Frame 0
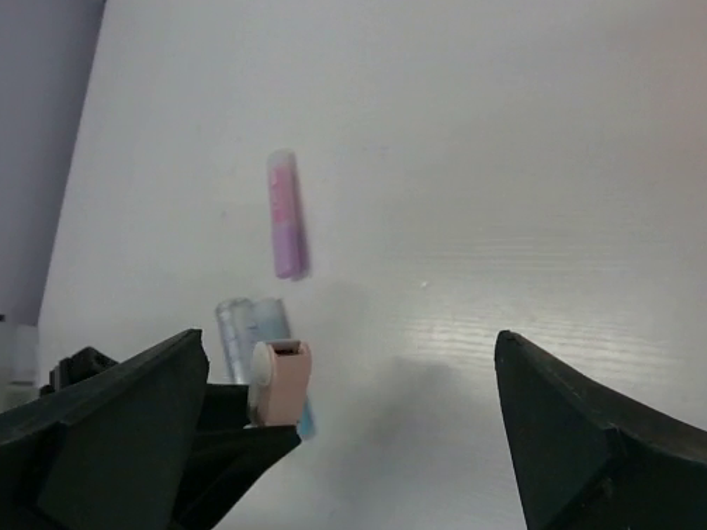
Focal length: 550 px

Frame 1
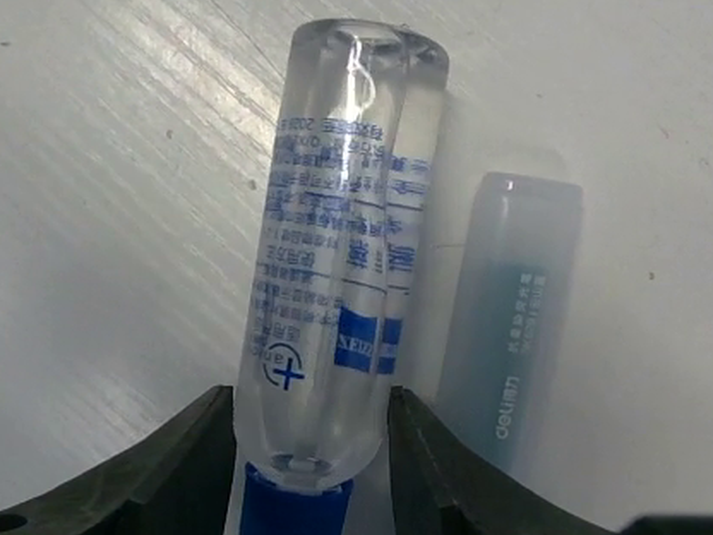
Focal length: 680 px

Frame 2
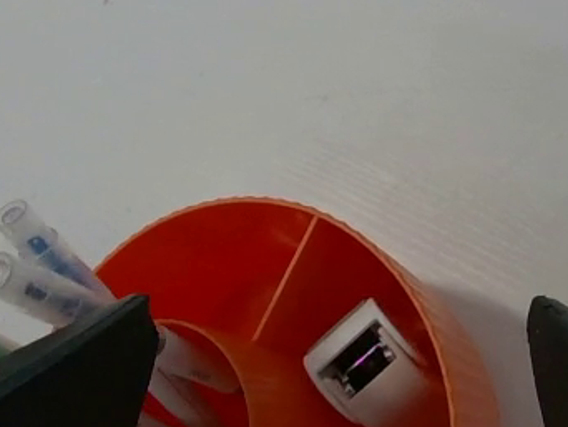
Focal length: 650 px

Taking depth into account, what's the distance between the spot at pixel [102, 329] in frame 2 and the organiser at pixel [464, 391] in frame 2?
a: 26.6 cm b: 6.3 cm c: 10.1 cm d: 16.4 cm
c
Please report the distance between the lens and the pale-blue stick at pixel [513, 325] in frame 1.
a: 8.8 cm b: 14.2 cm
b
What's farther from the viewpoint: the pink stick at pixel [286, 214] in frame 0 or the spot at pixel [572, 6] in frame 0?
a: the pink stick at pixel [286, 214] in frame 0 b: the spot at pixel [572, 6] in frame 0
a
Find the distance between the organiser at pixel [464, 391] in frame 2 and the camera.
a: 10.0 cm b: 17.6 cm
b
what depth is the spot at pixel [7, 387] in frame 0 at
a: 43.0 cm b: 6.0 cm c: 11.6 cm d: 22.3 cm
d
